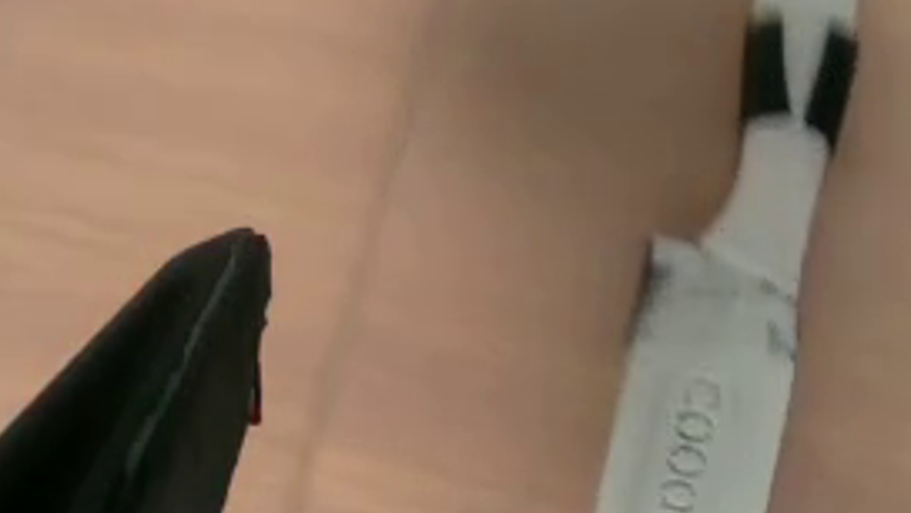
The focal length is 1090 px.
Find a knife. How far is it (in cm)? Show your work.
Position in the image: (705, 397)
Endpoints: (631, 357), (788, 391)
Apparent size = √((788 − 631)² + (391 − 357)²) = 161 px
True size ≈ 4.2 cm
Distance = focal length × true size / apparent size = 1090 × 4.2 / 161 = 28.4 cm
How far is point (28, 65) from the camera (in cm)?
32.7
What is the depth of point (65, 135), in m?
0.319
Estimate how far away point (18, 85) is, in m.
0.325
